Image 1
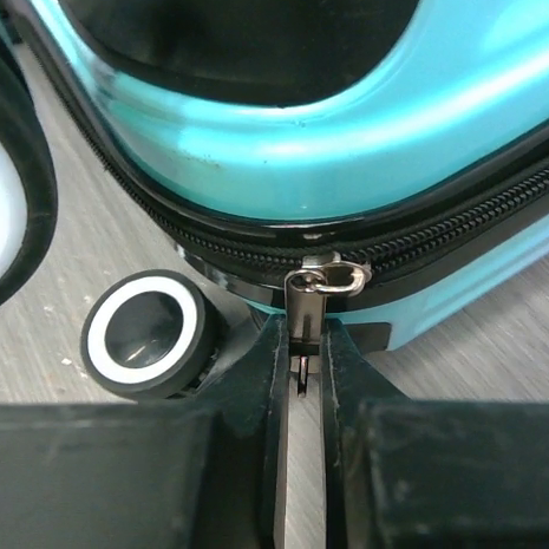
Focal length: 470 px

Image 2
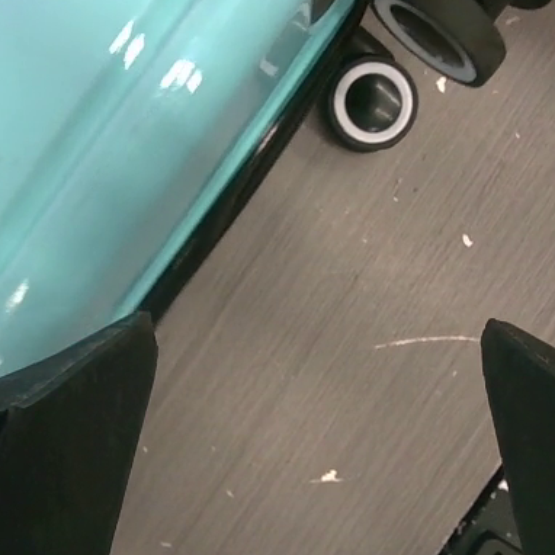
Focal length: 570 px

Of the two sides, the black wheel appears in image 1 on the left.
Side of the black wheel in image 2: right.
